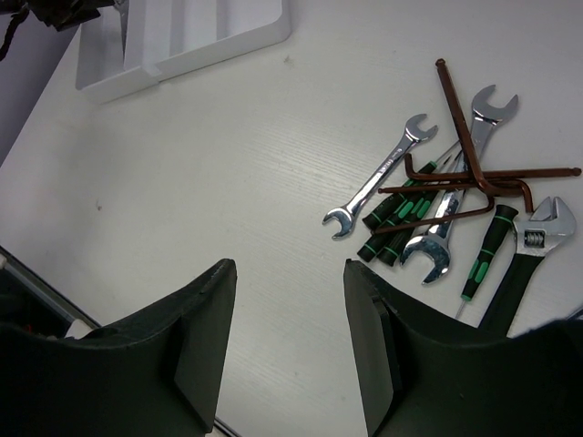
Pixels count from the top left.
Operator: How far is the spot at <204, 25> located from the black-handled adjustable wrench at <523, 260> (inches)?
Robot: 21.2
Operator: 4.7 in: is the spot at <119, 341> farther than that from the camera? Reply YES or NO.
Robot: NO.
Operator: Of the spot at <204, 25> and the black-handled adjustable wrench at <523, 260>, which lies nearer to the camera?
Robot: black-handled adjustable wrench at <523, 260>
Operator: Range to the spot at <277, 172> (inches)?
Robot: 17.6
